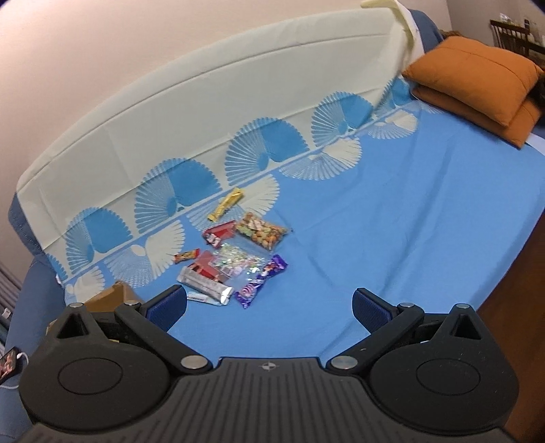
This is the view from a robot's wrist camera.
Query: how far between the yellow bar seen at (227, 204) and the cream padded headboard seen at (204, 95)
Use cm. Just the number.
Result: 31.9
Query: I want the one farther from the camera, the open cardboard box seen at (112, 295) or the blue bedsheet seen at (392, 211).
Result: blue bedsheet
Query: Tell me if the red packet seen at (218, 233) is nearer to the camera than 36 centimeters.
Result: no
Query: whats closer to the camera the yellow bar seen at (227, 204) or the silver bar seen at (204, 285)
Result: silver bar
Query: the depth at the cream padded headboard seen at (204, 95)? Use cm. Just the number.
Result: 63.3
